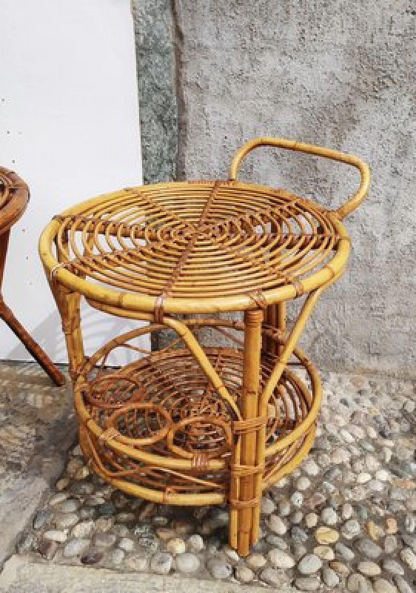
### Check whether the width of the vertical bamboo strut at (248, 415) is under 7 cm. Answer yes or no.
yes

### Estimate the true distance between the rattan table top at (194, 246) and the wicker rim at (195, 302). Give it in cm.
My estimate is 20 cm.

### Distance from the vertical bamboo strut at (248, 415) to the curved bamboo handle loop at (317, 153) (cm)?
52 cm

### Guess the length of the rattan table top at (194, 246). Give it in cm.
52 cm end to end.

